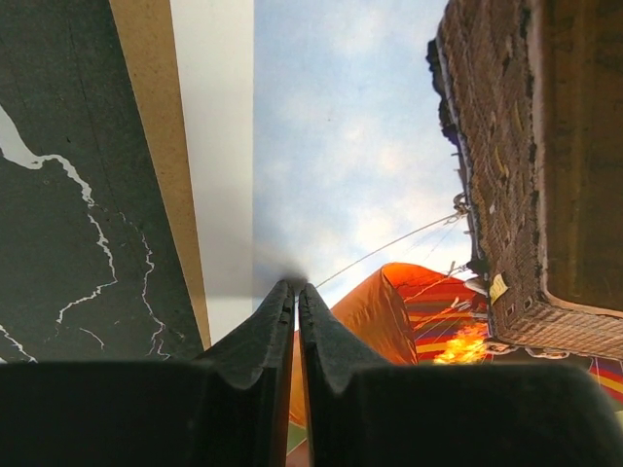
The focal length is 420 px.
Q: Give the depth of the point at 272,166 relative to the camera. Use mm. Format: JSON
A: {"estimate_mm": 114}
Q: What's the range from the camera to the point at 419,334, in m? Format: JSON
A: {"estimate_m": 0.179}
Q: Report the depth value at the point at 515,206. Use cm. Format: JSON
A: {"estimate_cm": 13.4}
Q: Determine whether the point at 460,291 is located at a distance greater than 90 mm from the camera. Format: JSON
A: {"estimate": true}
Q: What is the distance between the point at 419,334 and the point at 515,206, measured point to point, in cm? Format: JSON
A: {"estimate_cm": 7.1}
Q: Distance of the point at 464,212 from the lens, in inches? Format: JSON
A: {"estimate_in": 5.3}
